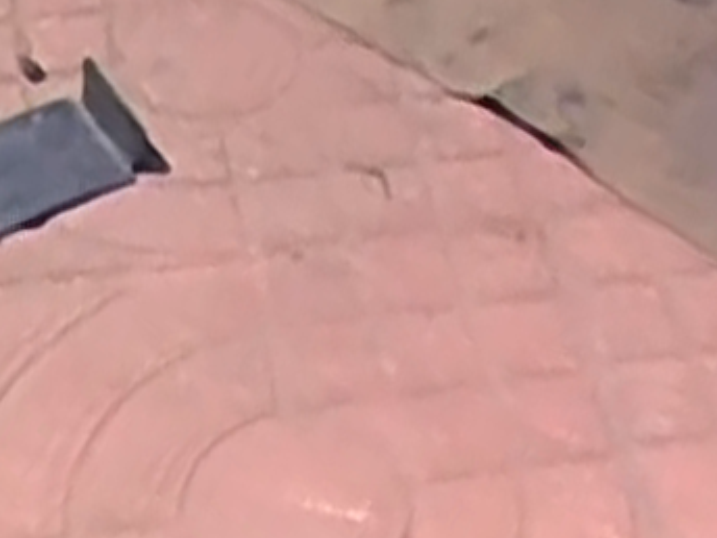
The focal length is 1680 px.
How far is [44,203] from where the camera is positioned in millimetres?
850

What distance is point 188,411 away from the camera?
0.762 meters

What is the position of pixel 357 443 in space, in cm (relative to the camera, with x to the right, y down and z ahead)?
(0.0, 7.8, 75.8)

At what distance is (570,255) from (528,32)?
161 mm

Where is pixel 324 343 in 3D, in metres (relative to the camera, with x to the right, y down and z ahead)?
(-0.016, 0.035, 0.792)

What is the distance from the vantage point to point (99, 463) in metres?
0.741

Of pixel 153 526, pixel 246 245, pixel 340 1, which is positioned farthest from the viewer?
pixel 340 1

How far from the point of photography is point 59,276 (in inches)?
32.31

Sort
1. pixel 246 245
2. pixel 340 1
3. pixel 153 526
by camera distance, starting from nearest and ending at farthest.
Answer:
pixel 153 526, pixel 246 245, pixel 340 1

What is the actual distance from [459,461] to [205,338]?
0.445ft

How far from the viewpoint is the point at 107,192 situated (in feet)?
2.802

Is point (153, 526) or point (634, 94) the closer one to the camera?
point (153, 526)

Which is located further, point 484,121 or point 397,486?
point 484,121

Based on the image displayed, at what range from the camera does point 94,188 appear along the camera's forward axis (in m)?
0.858

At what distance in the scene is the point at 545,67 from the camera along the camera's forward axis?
2.937 feet

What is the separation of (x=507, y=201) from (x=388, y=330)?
0.105 metres

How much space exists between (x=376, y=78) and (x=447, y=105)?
0.044 metres

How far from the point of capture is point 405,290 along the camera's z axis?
0.814 meters

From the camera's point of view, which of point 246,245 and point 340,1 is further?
point 340,1

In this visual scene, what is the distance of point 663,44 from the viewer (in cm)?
92.1

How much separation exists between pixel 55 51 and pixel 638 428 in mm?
380

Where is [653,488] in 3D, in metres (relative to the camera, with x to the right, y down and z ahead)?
(0.132, 0.099, 0.744)

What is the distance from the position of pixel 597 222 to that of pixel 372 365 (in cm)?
14.8
